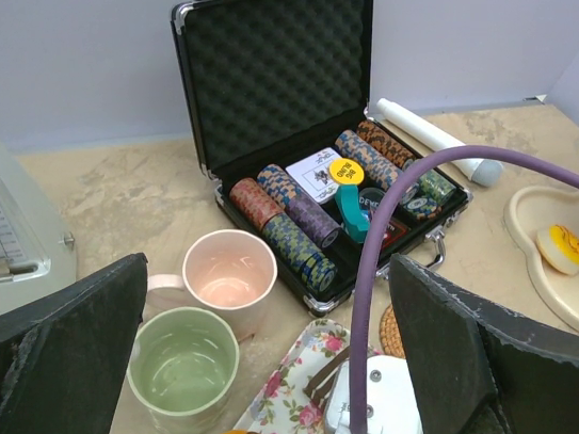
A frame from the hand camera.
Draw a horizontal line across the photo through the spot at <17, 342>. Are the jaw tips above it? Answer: yes
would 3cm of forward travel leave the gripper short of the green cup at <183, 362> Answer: yes
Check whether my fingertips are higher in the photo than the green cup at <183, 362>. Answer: yes
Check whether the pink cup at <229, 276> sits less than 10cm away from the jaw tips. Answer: no
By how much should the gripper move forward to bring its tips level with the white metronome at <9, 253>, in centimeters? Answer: 12.5cm
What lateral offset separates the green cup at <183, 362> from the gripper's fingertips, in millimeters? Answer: left 93mm
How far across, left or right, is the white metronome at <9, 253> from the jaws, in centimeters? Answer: left 23.9cm
